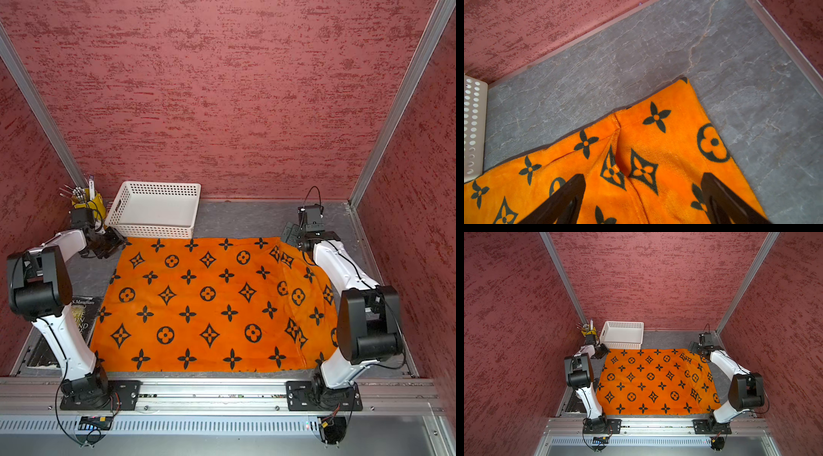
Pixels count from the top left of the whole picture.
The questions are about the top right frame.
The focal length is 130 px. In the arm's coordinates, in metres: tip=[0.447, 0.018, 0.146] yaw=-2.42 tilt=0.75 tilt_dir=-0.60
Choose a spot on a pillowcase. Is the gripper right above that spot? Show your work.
Pillowcase: pixel (658, 147)
Spot straight below the gripper: (659, 162)
Offset right in the picture ≈ -0.001 m
Offset up in the picture ≈ 0.023 m
Picture right, in the arm's axes = (cos(yaw), sin(yaw)) = (cos(-2.42), sin(-2.42)) = (-0.751, -0.661)
Picture up, in the arm's axes = (-sin(yaw), cos(yaw)) = (0.661, -0.751)
Move = offset right × picture right + offset up × picture up = -0.001 × (-0.751, -0.661) + 0.023 × (0.661, -0.751) = (0.016, -0.017) m
Goal = tip + move = (0.447, 0.018) + (0.016, -0.017) = (0.463, 0.001) m
Distance to move = √(0.016² + (-0.017)²) = 0.023 m
Lined up (within 0.02 m)? 0.023 ≥ 0.02, so no
